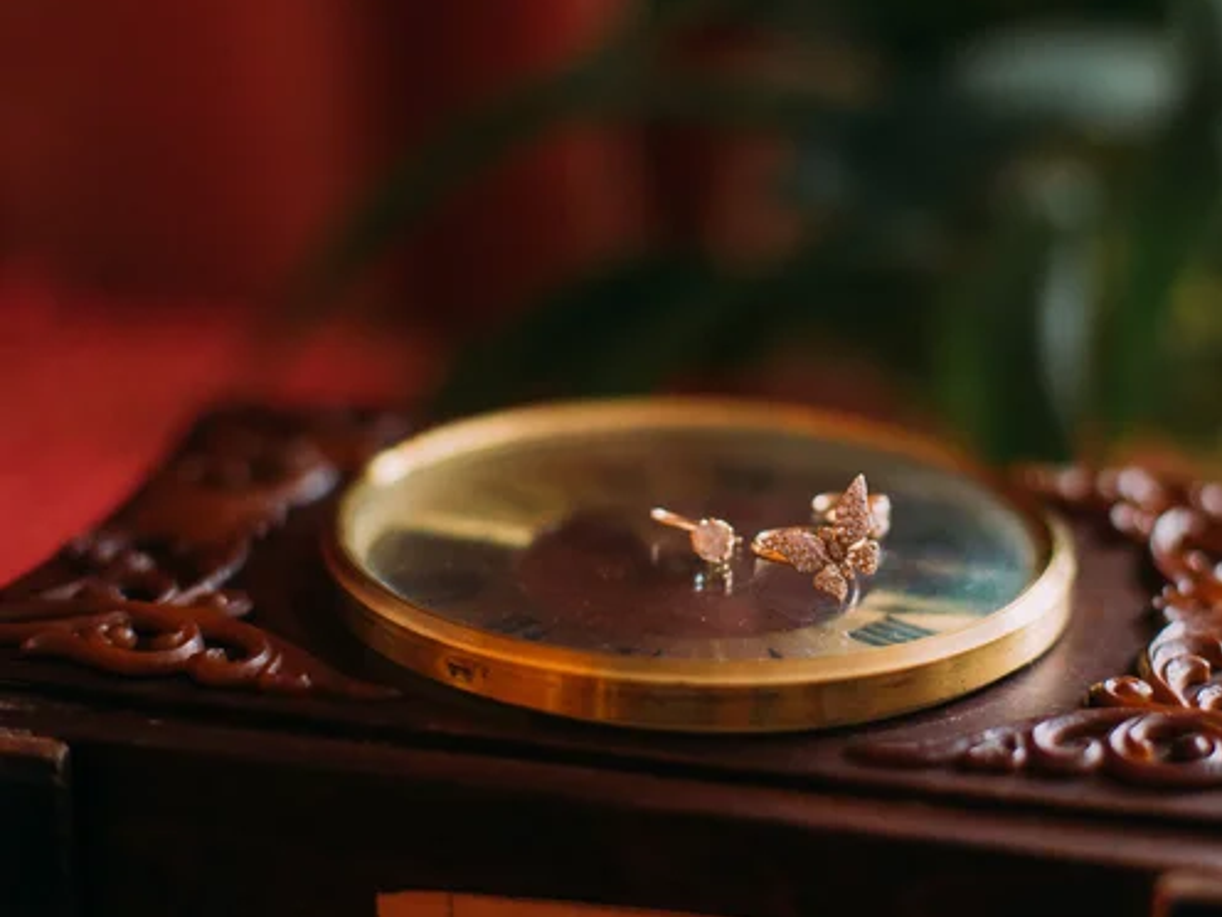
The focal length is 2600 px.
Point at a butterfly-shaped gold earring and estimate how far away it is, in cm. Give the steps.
Pixel: (829, 543)
Edge pixels: (762, 558), (875, 528)
Span in the image = sqrt((875 - 762)^2 + (558 - 528)^2) = 117 px
True span ≈ 1.5 cm
Distance = focal length * true span / span in the image = 2600 * 1.5 / 117 = 33.3 cm
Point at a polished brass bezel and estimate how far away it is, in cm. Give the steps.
Pixel: (691, 681)
Edge pixels: (328, 563), (1060, 629)
Span in the image = sqrt((1060 - 328)^2 + (629 - 563)^2) = 735 px
True span ≈ 8.8 cm
Distance = focal length * true span / span in the image = 2600 * 8.8 / 735 = 31.1 cm
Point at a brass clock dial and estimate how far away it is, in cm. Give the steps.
Pixel: (634, 592)
Edge pixels: (331, 548), (1070, 585)
Span in the image = sqrt((1070 - 331)^2 + (585 - 548)^2) = 740 px
True span ≈ 9.5 cm
Distance = focal length * true span / span in the image = 2600 * 9.5 / 740 = 33.4 cm
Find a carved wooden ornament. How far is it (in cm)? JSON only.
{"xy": [1201, 654], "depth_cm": 32.6}
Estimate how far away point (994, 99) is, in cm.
47.6
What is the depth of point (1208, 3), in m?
0.438
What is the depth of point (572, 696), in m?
0.306
